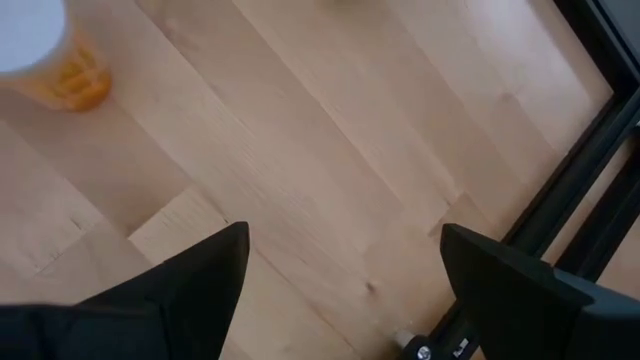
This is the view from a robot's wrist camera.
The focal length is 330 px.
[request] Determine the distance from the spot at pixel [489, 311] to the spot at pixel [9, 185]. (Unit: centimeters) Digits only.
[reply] 22.5
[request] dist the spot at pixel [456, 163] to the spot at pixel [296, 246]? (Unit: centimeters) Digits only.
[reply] 13.8
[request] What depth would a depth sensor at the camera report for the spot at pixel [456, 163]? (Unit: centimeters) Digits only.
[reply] 24.9
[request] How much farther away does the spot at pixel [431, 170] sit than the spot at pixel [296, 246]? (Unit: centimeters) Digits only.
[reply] 3.4
